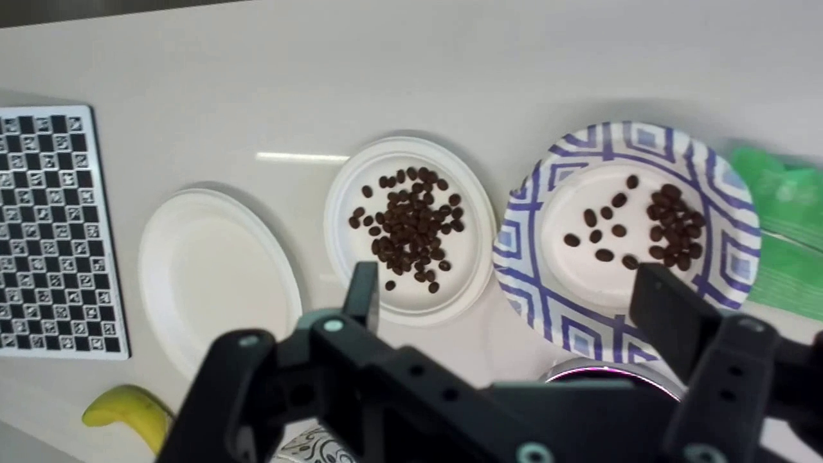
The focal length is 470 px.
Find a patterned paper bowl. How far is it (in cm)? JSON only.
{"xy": [567, 290], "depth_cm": 33.3}
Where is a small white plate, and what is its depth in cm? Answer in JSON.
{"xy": [218, 285], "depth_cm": 48.6}
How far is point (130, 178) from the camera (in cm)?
52.3
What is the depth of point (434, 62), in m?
0.35
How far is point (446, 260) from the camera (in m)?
0.37
